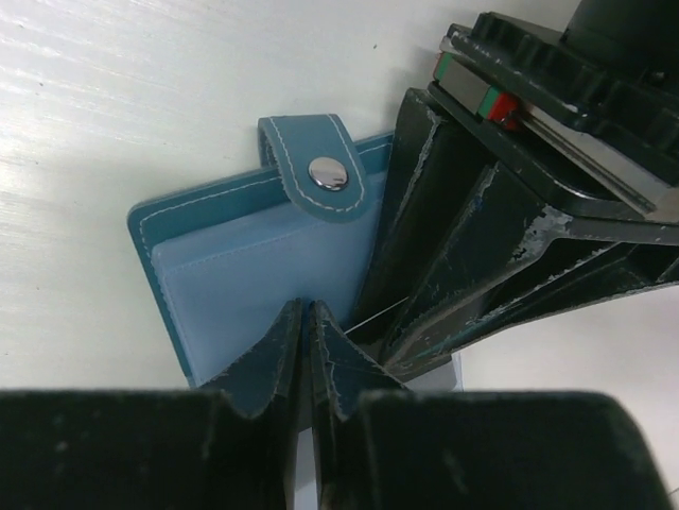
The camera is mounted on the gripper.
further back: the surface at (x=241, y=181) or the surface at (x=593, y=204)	The surface at (x=241, y=181)
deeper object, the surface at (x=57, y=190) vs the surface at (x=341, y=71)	The surface at (x=341, y=71)
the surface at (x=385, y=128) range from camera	15.0 cm
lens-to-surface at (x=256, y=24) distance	12.3 cm
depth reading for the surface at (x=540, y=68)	10.5 cm
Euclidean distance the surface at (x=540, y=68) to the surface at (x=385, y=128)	5.4 cm
